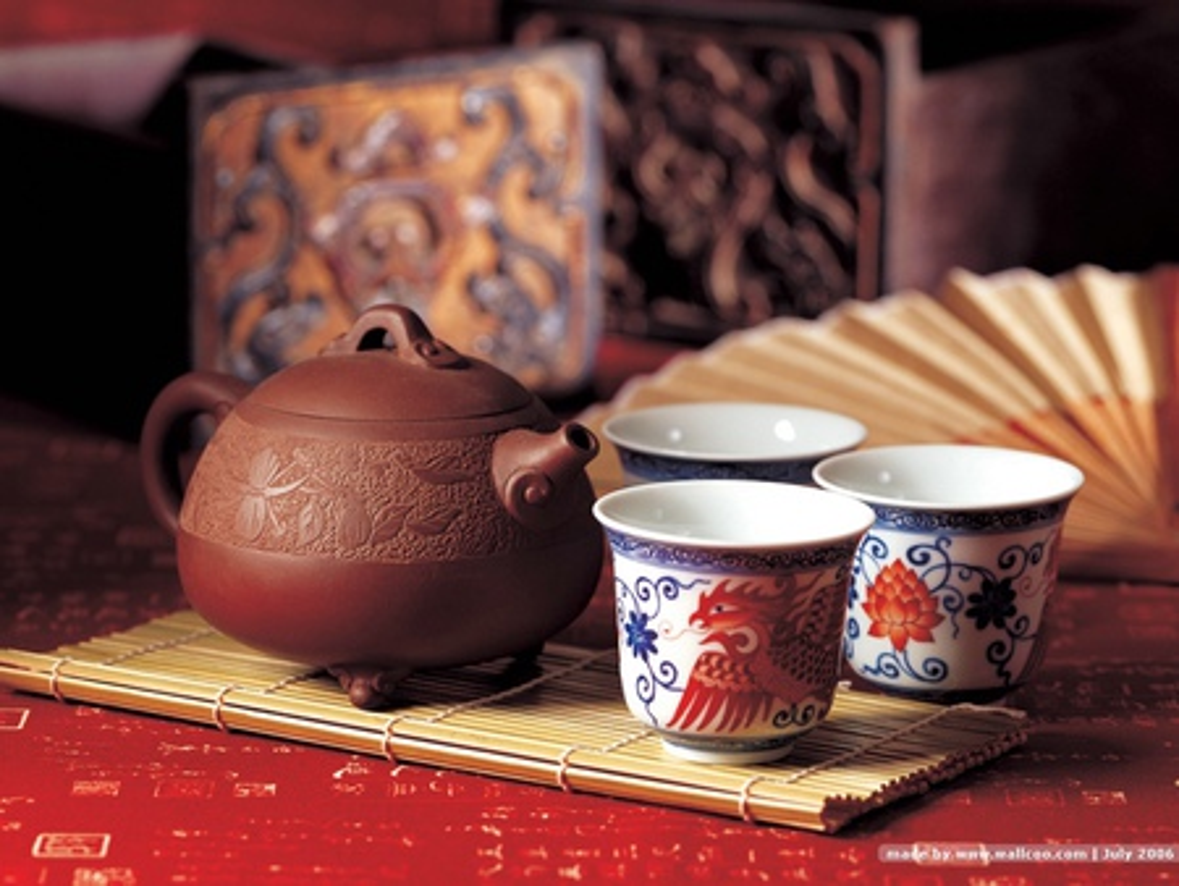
**Question:** What depth does the camera see the porcelain teacup at (729, 609) at? Round it. Spell it out.
**Answer:** Ninety-three centimetres

**Question:** From this vantage point, how far off is the teapot lid? Round it. Spell it out.
**Answer:** One hundred centimetres

**Question:** Could you check if the carved dragon relief panel at (402, 208) is closer to the camera than 100 centimetres? True or false?
**Answer:** False

**Question:** For this image, determine the depth of the teapot foot at (370, 685). Round it. Spell it out.
**Answer:** Ninety-nine centimetres

**Question:** Let me know the depth of the brown clay teapot. Round it. Spell it out.
**Answer:** Ninety-seven centimetres

**Question:** In the actual world, point (1028, 239) is how far from the carved dragon relief panel at (402, 208)? Round it. Spell it out.
**Answer:** Forty-two centimetres

